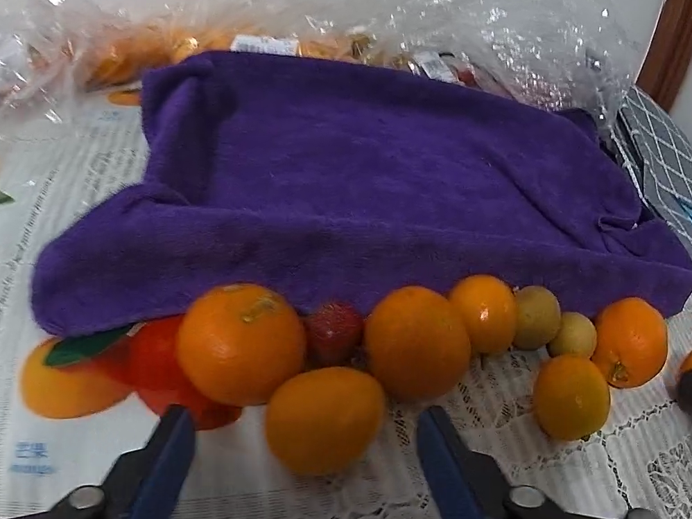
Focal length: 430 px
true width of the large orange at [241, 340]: 3.9 cm
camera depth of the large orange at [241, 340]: 12.5 cm
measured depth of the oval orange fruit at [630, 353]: 14.9 cm
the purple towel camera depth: 22.5 cm
